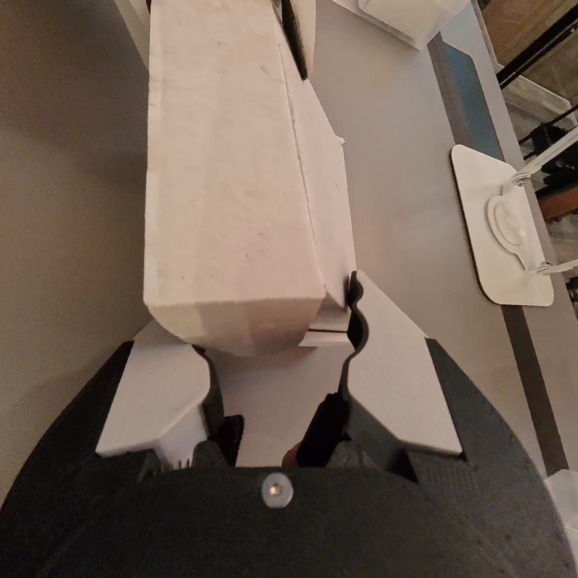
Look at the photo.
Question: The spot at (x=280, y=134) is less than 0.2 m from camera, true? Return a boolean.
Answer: true

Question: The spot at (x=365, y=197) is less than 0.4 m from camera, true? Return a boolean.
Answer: true

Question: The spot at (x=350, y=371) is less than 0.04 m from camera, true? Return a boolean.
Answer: false

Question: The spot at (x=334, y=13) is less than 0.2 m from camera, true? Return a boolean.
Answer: false

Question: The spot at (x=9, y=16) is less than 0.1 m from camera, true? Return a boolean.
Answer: false

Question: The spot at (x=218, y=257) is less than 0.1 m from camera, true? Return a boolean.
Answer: true

